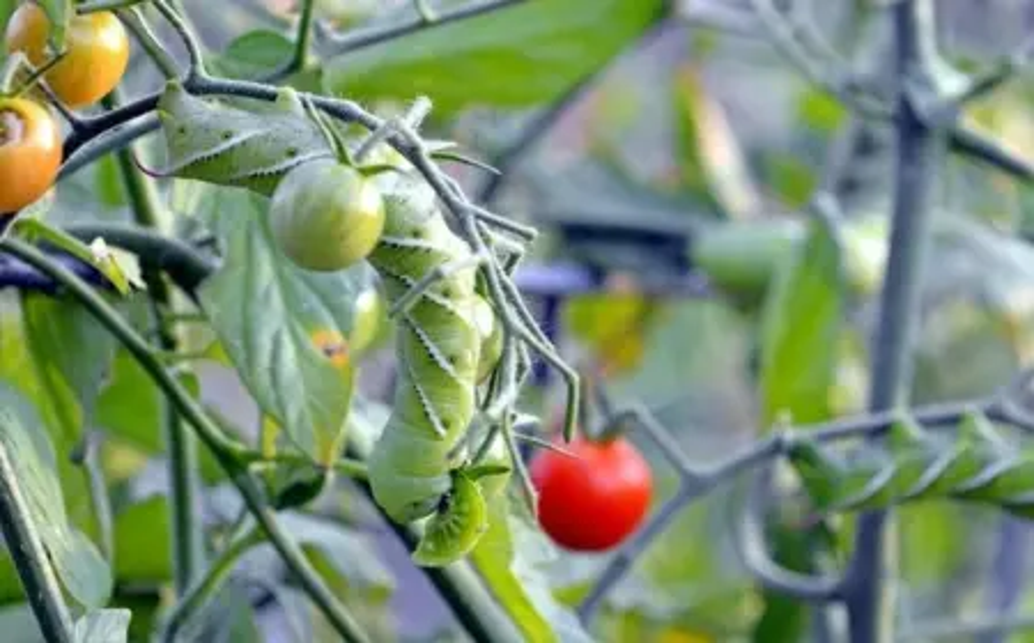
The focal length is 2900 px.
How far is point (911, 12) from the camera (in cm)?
64.4
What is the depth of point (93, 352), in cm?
47.5
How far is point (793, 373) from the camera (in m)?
0.67
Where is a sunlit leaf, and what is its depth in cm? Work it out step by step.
Location: (283, 324)
Edges: (226, 189), (336, 455)
Size in pixels = √((336 − 226)² + (455 − 189)²) = 288 px
True size ≈ 4.6 cm
Depth = focal length × true size / size in pixels = 2900 × 4.6 / 288 = 46.3 cm
